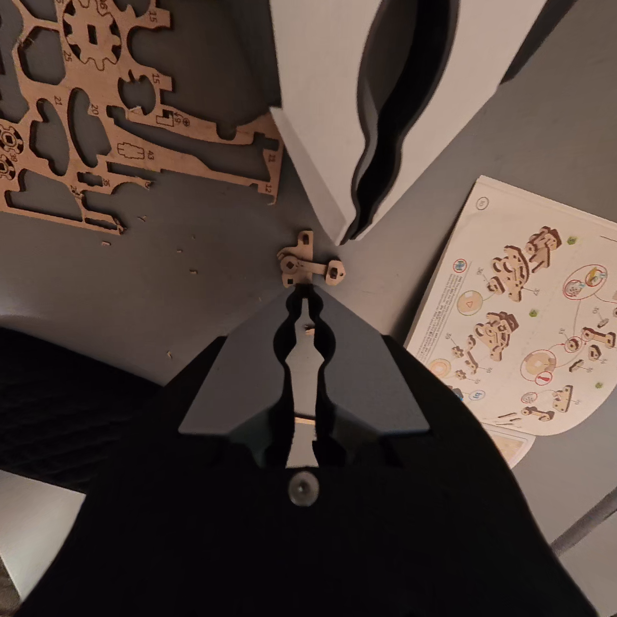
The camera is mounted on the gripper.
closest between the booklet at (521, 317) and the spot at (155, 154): spot at (155, 154)
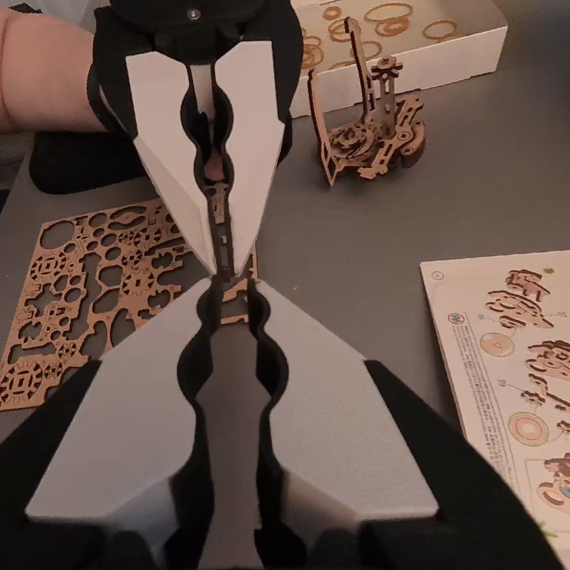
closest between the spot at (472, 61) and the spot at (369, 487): spot at (369, 487)
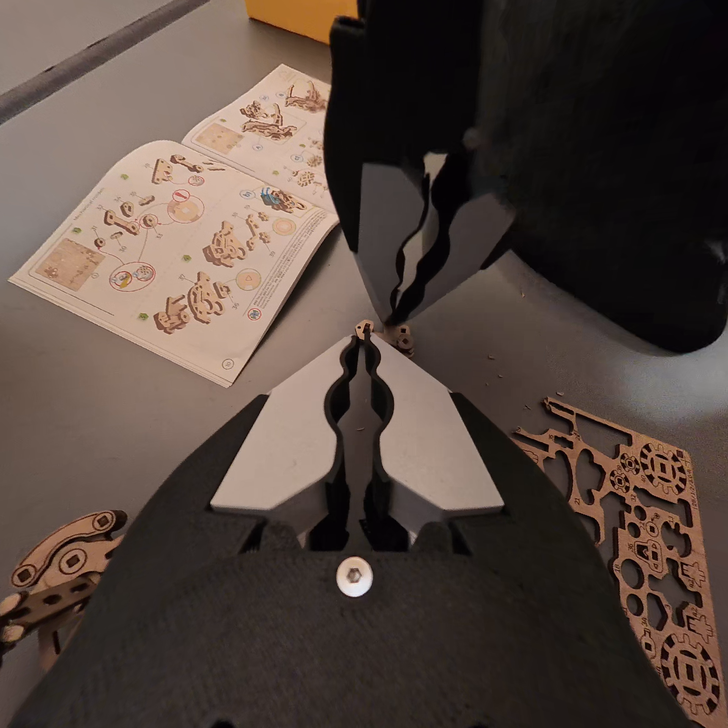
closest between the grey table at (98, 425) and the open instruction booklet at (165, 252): grey table
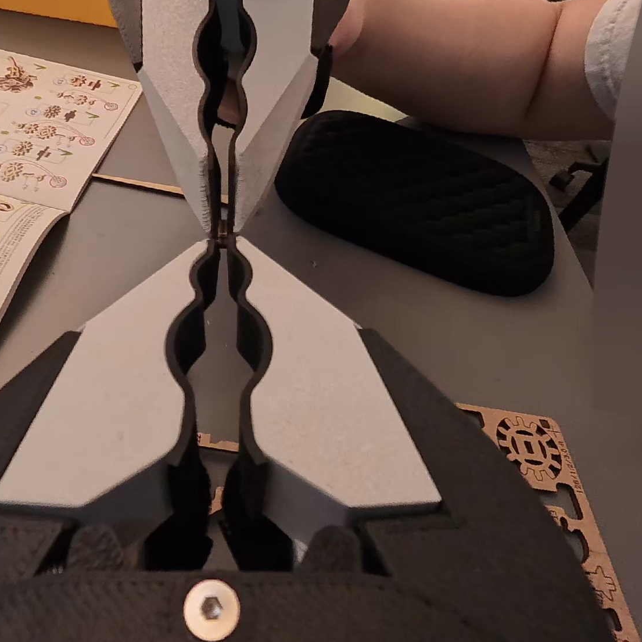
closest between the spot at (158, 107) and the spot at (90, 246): spot at (158, 107)
